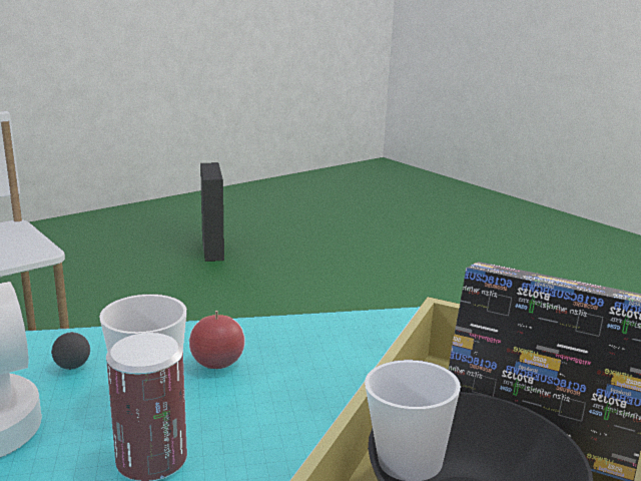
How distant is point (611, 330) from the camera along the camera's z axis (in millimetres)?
613

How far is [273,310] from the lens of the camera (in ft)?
9.401

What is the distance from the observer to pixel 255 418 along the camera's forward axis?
2.340 feet

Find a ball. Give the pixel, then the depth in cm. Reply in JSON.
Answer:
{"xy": [70, 350], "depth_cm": 76.5}

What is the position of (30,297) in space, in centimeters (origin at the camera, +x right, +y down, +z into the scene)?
(-108.8, 21.2, 254.5)

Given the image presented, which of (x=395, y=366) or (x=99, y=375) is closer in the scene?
(x=395, y=366)

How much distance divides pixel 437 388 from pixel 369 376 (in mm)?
63

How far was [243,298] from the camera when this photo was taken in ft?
9.715

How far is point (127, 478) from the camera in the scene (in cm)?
62.2

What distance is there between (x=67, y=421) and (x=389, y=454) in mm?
345

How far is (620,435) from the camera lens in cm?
61.5

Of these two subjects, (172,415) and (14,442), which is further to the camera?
(14,442)

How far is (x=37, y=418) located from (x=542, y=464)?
1.596 feet

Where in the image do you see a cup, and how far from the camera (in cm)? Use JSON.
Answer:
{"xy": [412, 429], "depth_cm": 53.6}

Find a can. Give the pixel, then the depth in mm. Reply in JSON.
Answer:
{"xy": [147, 406], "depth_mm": 585}

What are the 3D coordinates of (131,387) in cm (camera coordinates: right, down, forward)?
(-16.1, 12.5, 57.7)

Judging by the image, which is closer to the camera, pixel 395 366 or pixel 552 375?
pixel 395 366

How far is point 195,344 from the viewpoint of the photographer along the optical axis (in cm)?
77.4

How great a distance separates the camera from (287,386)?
2.530 ft

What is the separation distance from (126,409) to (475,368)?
1.079 ft
